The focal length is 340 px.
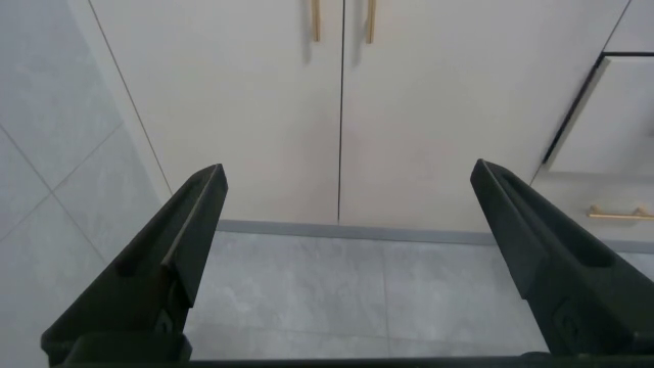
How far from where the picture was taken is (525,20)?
0.490 meters

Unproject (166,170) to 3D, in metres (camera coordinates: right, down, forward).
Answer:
(-0.350, -0.039, 0.748)

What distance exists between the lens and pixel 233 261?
3.032ft

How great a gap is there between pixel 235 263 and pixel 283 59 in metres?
0.583

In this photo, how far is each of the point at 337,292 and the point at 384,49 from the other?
586 mm

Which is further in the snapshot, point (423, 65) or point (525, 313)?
point (525, 313)

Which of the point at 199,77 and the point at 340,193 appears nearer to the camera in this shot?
the point at 199,77

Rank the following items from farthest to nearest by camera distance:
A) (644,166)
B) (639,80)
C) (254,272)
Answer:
(254,272) > (644,166) > (639,80)

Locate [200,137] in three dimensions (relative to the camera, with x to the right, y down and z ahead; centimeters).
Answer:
(-24.6, -10.2, 67.8)

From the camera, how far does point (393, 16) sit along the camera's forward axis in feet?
1.636

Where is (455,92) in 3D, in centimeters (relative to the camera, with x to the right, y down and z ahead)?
(23.2, -16.6, 57.7)

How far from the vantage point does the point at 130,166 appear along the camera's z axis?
2.260 feet

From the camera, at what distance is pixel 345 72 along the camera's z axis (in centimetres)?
56.4

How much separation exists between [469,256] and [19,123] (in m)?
0.969

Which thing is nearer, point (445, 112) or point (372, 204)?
point (445, 112)

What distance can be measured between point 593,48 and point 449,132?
24.6 centimetres

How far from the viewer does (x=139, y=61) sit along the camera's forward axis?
570mm

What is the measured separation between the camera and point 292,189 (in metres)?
0.771

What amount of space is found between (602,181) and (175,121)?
0.897m

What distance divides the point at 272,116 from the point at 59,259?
42.1cm

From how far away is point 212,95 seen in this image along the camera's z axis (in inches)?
23.97

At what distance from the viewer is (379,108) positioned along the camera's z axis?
61.1cm

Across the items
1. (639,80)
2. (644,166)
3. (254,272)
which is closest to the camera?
(639,80)
